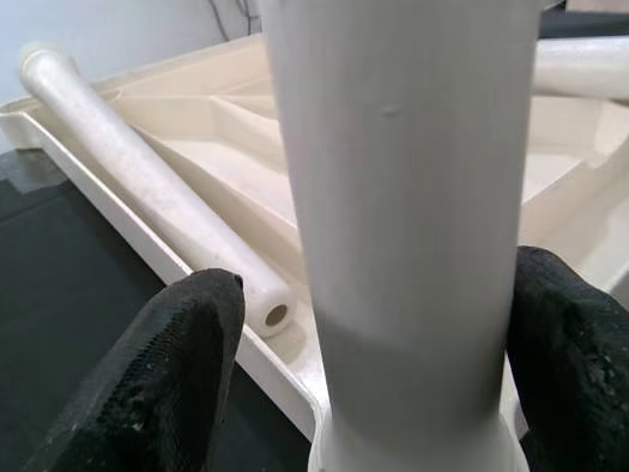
Prompt: From this vantage point, how far off is the upright leg at 405,181 (centimeters)? Tell me briefly.
Response: Depth: 6.1cm.

